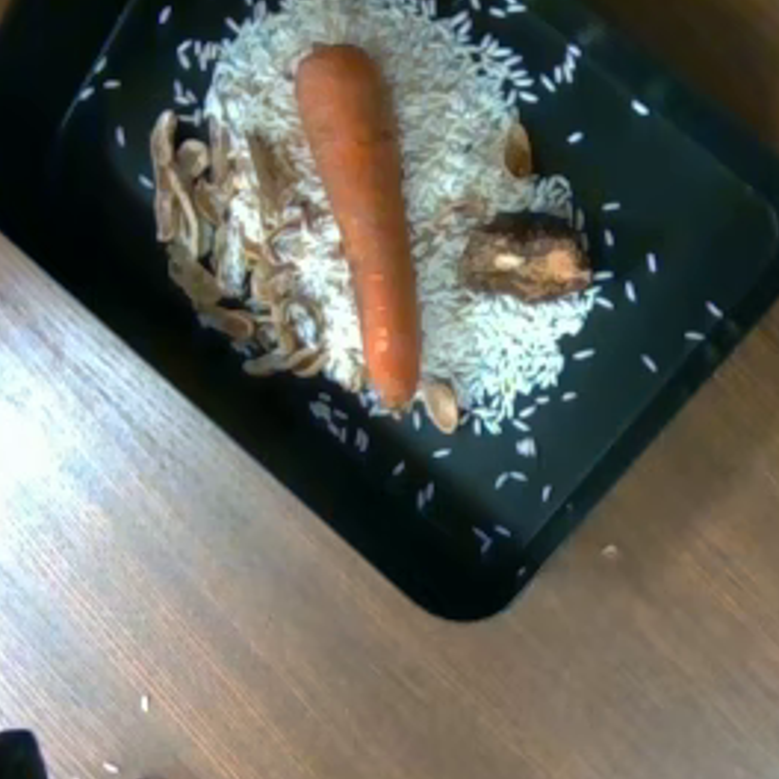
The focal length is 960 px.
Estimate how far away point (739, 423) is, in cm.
33.6
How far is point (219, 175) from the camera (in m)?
0.356
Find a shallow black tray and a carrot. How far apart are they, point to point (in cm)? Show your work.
Shallow black tray: at (81, 69), depth ≈ 37.0 cm
Carrot: at (340, 92), depth ≈ 31.8 cm
Difference across the image ≈ 11.5 cm
Depth difference = 37.0 - 31.8 = 5.2 cm
Distance = √(difference across the image² + depth difference²) = √(11.5² + 5.2²) = 12.6 cm
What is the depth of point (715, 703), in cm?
35.5
